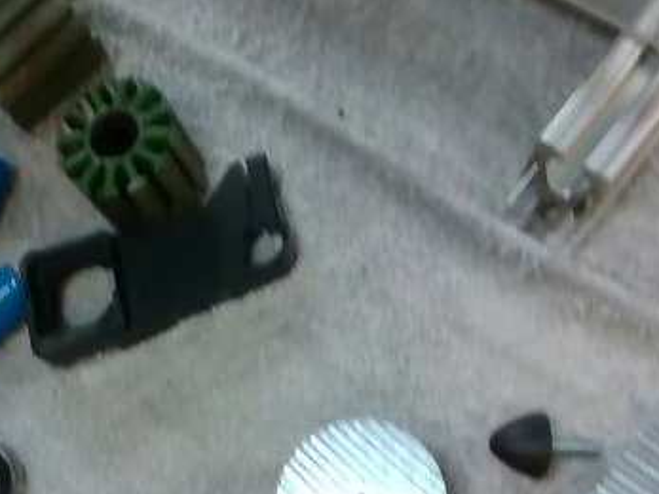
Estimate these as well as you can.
Q: Which do you think is wider in real life, the round ridged disc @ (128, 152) or the small black cone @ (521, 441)?
A: round ridged disc
Q: To reach the round ridged disc in this image, which way should the small black cone go vertically?
A: up
Q: is the small black cone left or right of the round ridged disc in this picture?
A: right
